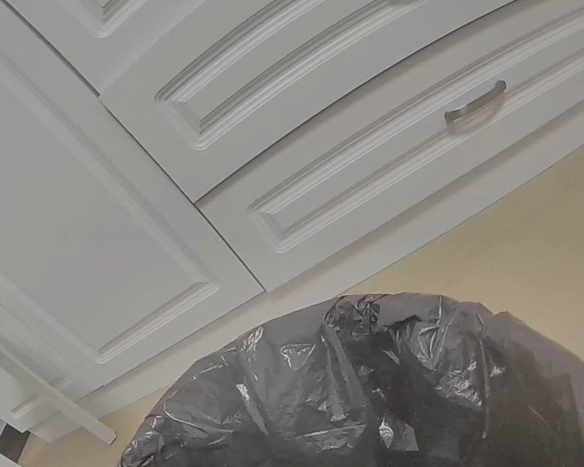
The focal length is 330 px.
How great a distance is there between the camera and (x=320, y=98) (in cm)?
40.5

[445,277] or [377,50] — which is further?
[445,277]

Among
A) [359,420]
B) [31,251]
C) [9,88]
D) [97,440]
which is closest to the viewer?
[359,420]

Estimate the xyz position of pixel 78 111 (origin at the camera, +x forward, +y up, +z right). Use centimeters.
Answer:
(35.6, 16.9, -25.3)

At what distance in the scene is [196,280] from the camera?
484 millimetres

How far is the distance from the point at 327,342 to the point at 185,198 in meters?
0.329

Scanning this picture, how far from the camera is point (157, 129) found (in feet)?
1.251

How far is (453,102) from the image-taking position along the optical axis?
441mm

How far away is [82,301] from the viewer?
1.505ft

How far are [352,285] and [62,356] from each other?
1.834 ft

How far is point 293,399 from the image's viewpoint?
0.519 ft

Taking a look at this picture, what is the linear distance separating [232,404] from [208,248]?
0.325 m

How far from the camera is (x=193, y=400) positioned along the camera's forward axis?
16.2 centimetres

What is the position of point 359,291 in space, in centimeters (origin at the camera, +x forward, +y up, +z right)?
(53.4, -9.0, 11.1)

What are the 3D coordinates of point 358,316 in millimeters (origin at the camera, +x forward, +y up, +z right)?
(152, -37, 32)

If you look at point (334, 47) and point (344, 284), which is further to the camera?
point (344, 284)

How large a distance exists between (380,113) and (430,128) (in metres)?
0.076

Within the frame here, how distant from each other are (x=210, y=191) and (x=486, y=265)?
1.260 ft

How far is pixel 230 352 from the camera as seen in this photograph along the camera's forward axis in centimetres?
17.2

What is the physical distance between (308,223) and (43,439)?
90.5 centimetres

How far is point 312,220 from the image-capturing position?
48.0cm

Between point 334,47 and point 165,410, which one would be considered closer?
point 165,410

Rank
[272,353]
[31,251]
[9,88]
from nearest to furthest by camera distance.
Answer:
[272,353]
[9,88]
[31,251]
